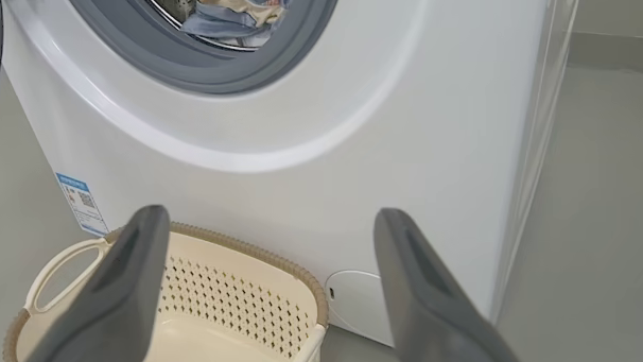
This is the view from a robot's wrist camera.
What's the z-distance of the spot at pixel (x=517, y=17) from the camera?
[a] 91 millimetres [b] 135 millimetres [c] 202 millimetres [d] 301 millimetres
[d] 301 millimetres
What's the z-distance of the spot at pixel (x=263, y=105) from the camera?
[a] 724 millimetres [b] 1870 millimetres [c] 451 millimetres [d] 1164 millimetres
[c] 451 millimetres
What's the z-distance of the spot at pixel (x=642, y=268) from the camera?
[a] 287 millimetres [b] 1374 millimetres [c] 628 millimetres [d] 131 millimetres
[c] 628 millimetres
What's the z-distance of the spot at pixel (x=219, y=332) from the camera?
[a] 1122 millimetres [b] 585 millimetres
[b] 585 millimetres
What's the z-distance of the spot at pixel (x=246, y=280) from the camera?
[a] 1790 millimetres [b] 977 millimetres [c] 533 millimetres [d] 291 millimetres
[c] 533 millimetres
